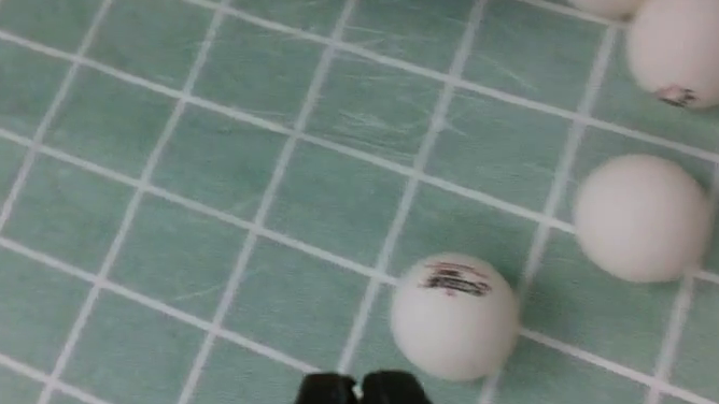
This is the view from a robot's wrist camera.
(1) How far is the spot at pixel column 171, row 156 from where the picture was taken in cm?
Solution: Estimated at 36.9 cm.
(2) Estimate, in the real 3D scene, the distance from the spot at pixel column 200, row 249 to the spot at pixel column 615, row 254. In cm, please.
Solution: It comes to 14.7 cm.
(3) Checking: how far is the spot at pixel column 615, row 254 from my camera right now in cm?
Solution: Approximately 30.3 cm.
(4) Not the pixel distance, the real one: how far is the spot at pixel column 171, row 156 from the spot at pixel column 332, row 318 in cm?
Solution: Roughly 9.0 cm in a straight line.
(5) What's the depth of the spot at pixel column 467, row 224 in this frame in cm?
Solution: Maybe 34.3 cm.
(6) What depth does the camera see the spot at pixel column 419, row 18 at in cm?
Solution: The spot at pixel column 419, row 18 sits about 37.0 cm away.
